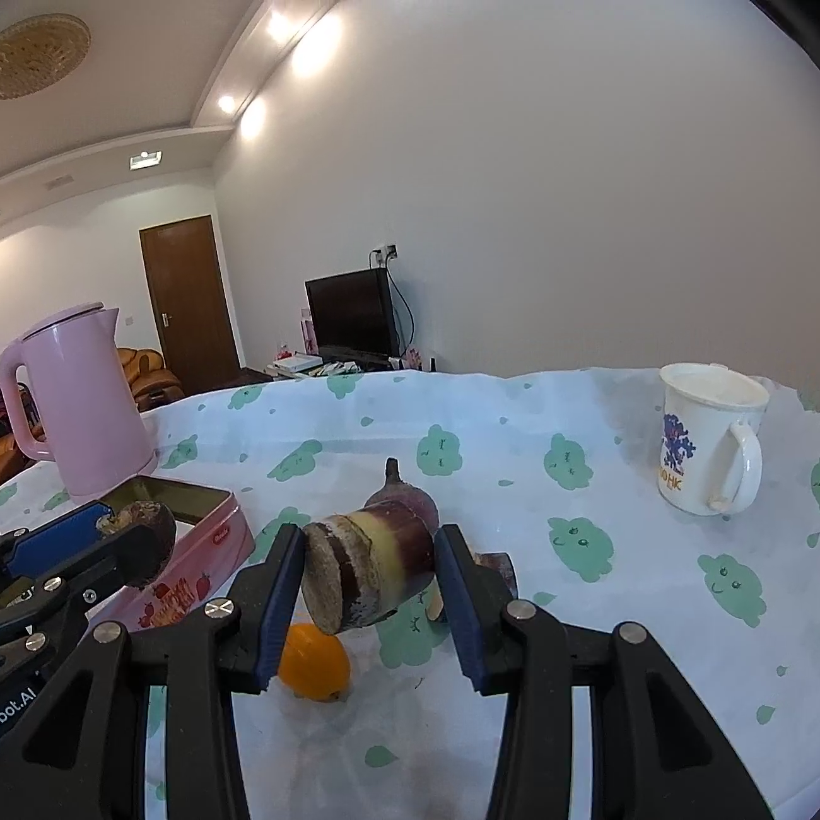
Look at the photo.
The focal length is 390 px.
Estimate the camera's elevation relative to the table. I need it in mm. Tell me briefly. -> It's 173 mm up.
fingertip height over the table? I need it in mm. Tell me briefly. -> I'd estimate 89 mm.
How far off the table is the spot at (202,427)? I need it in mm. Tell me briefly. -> It's 29 mm up.
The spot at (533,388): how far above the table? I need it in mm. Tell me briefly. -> Its height is 51 mm.
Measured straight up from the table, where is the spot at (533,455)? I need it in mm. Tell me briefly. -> Its height is 0 mm.
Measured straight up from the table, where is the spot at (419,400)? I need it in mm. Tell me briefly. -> Its height is 43 mm.
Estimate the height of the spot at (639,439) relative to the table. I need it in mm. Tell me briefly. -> It's 16 mm up.
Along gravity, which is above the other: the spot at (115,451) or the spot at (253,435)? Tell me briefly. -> The spot at (115,451) is higher.
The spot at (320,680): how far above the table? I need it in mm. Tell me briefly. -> It's 19 mm up.
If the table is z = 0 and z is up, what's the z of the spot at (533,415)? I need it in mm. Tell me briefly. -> It's 32 mm up.
